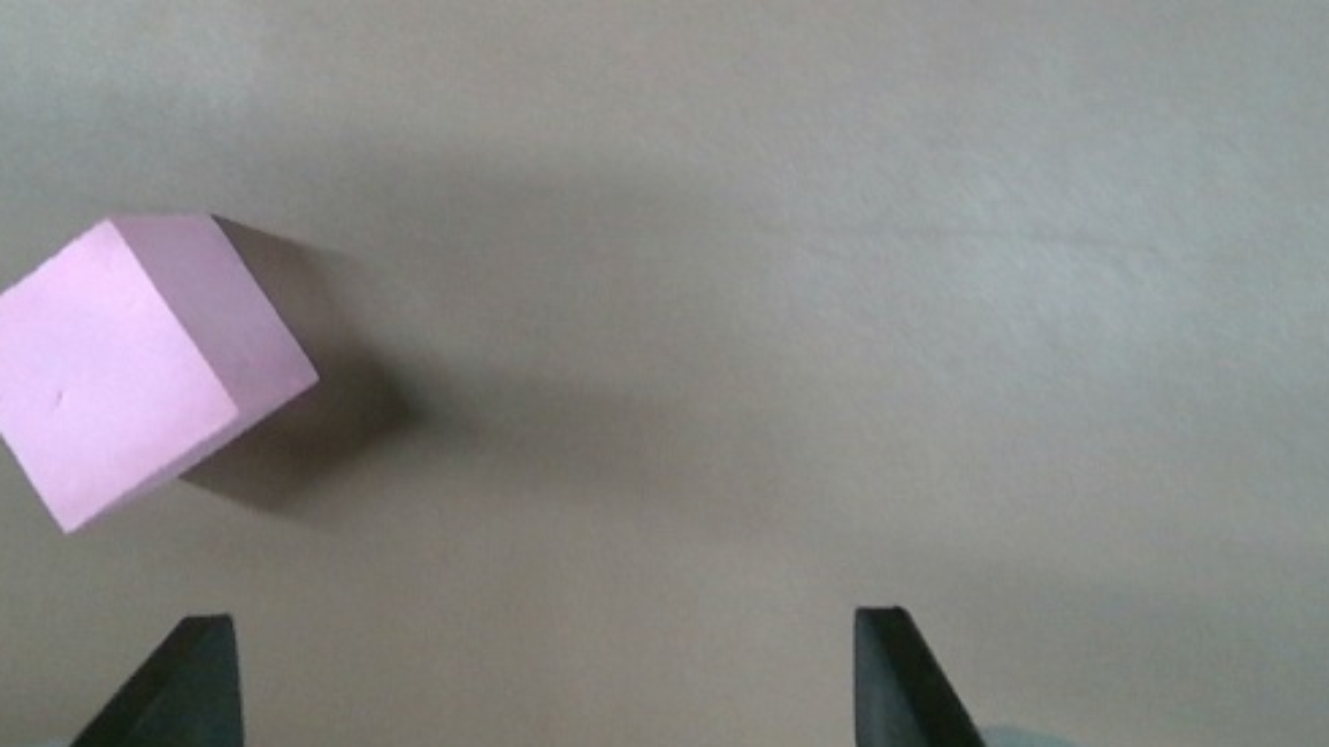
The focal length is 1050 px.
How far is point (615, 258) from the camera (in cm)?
32.2
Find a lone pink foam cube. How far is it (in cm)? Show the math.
Location: (125, 366)
Opposite edges: (4, 440), (251, 274)
Size in pixels = sqrt((251 - 4)^2 + (440 - 274)^2) = 298 px
Actual size: about 8.0 cm
Distance from the camera = focal length * actual size / size in pixels = 1050 * 8.0 / 298 = 28.2 cm
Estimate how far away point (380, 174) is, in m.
0.327
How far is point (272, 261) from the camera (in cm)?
33.0
